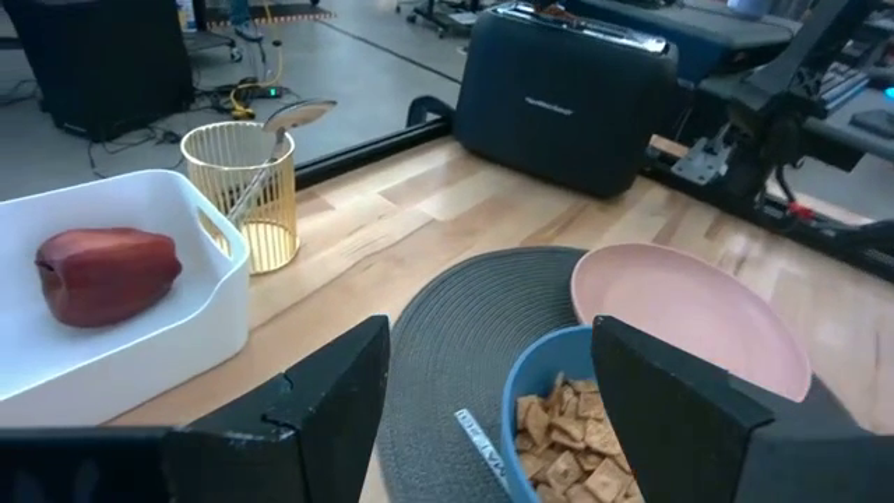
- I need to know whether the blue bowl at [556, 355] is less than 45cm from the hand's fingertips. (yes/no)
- Yes
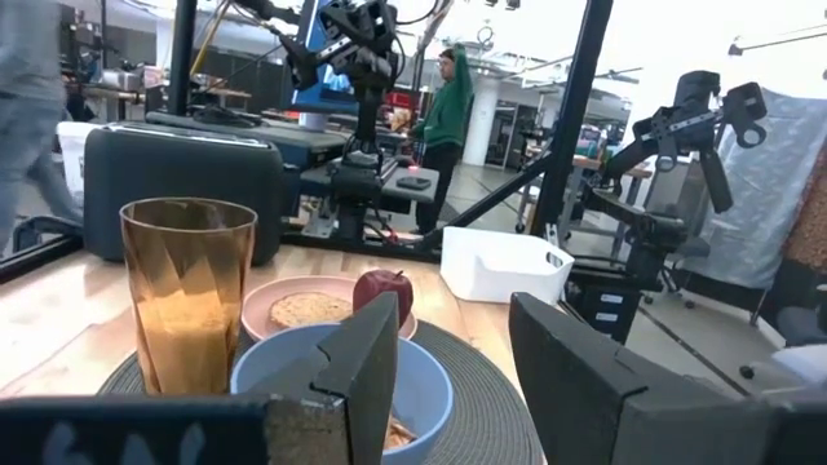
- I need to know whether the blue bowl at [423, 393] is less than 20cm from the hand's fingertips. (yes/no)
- No
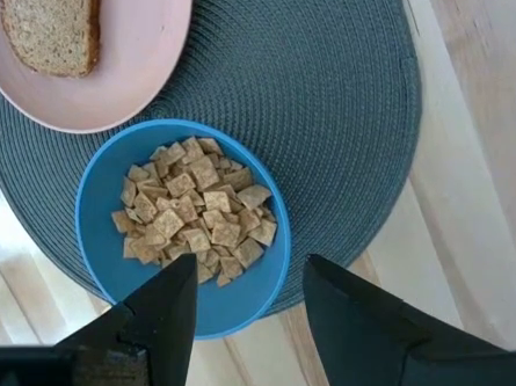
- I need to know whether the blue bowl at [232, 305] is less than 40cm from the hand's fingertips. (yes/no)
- Yes
